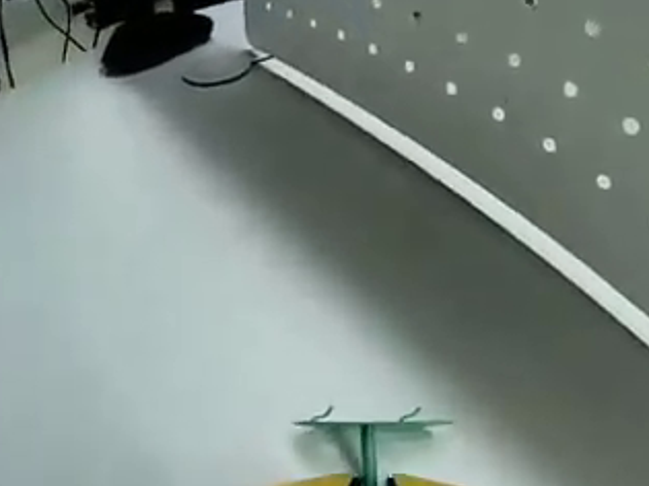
the spot at pixel (56, 340) further from lens than the green hook assembly at (369, 429)
Answer:
yep
Estimate how far from the lens the spot at pixel (549, 54) is. Measure in cm. Number only.
Answer:
13.2
Say whether the spot at pixel (281, 338) is located less than 10 centimeters from the camera that shot this.
Answer:
nope
Tell me how far into the scene the spot at pixel (13, 458) sits, measured from the camera. Measure in cm. Number only.
Answer:
11.5
